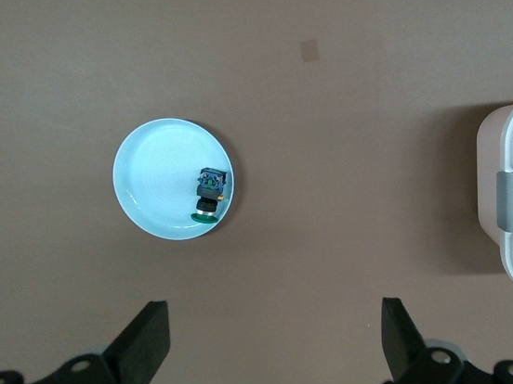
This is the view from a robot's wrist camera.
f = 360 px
Is the light blue plate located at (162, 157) located on the left relative to the gripper in this image? Return JSON.
=> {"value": true}
How far forward is the light blue plate, measured from the fingertips along where the gripper points, in centimeters? A rough figure will do. Return JSON.
=> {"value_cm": 39}
Estimate the vertical offset, in the gripper frame, from the end-effector axis to the light blue plate. In centimeters, please. A rough figure will do. Return JSON. Use signs: + is down.
=> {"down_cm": -5}
